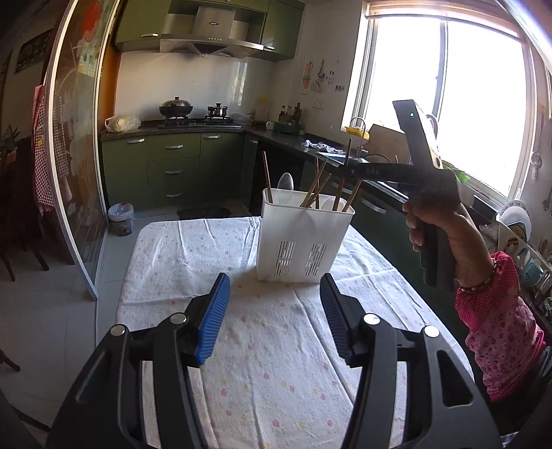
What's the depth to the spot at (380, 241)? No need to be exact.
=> 80cm.
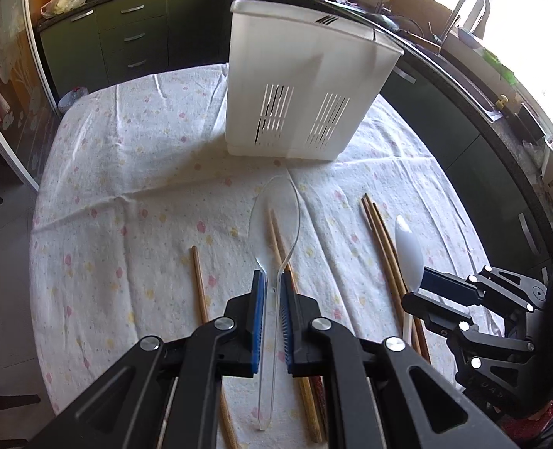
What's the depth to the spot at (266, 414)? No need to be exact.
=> 14cm.
